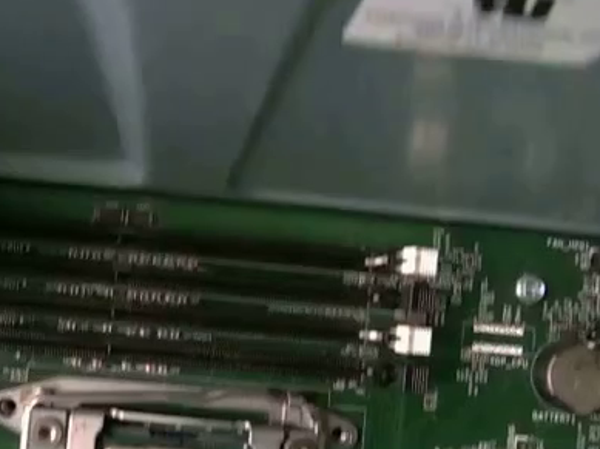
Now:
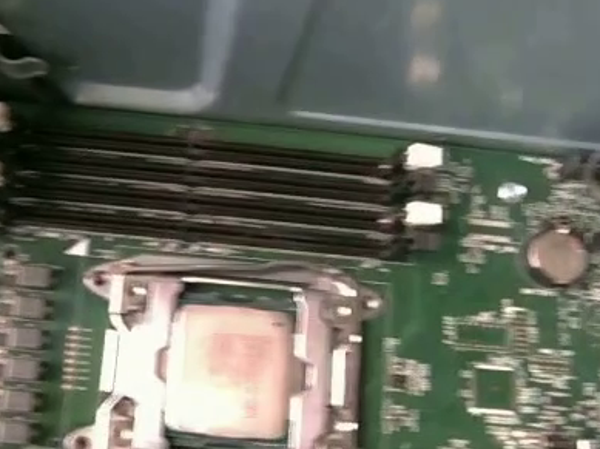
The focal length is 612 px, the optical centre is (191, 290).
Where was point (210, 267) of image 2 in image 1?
[142, 396]
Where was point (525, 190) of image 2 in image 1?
[547, 288]
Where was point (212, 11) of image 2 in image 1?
[115, 114]
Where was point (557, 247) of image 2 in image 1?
[582, 368]
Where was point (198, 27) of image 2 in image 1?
[104, 122]
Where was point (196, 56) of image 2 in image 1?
[113, 142]
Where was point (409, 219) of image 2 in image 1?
[394, 347]
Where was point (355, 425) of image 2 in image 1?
out of view
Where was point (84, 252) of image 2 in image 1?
out of view
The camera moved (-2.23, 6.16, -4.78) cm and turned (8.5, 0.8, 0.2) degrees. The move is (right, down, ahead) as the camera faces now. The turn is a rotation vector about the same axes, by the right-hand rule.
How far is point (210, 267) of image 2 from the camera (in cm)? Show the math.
Match in image 1: (142, 396)
Lens distortion: small
Without the rotation = (142, 396) rotated by (-8.5, -0.8, -0.2) degrees = (132, 493)
Parallax in y = 493 − 267 = 226 px
Pixels from centre = 493 − 290 = 203 px
Depth = (focal length × move down − pixels from centre × move ahead) ÷ parallax = (612 × 6.16 − 203 × (-4.78)) ÷ 226 = (3769.92 − (-970.34)) ÷ 226 = 4740.26 ÷ 226 = 21.0 cm
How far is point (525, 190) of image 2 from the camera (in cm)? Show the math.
Match in image 1: (547, 288)
Lens distortion: small
Without the rotation = (547, 288) rotated by (-8.5, -0.8, -0.2) degrees = (539, 378)
Parallax in y = 378 − 190 = 188 px
Pixels from centre = 378 − 290 = 88 px
Depth = (focal length × move down − pixels from centre × move ahead) ÷ parallax = (612 × 6.16 − 88 × (-4.78)) ÷ 188 = (3769.92 − (-420.64)) ÷ 188 = 4190.56 ÷ 188 = 22.3 cm
